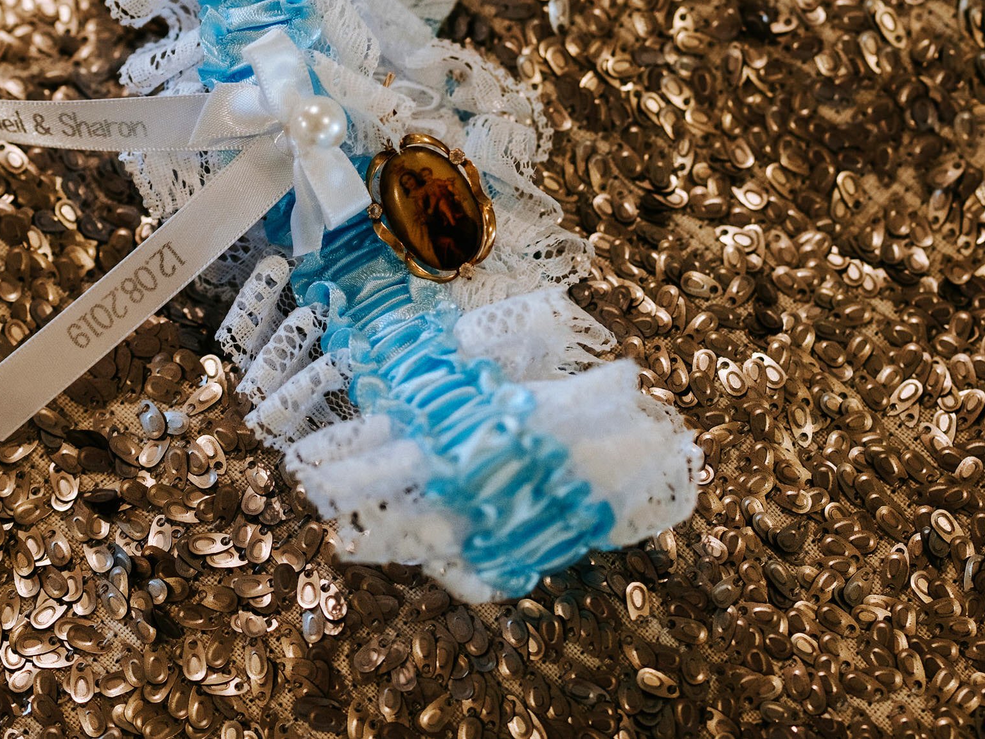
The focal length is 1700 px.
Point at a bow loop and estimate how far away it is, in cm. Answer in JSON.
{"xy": [307, 140], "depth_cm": 37.1}
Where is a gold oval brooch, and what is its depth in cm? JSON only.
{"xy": [431, 207], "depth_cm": 37.9}
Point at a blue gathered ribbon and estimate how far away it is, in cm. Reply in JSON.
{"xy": [375, 284], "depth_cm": 38.1}
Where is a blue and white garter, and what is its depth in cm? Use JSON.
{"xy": [346, 321], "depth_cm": 37.7}
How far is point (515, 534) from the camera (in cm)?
33.2
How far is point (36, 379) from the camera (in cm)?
39.2
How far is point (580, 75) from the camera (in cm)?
44.6
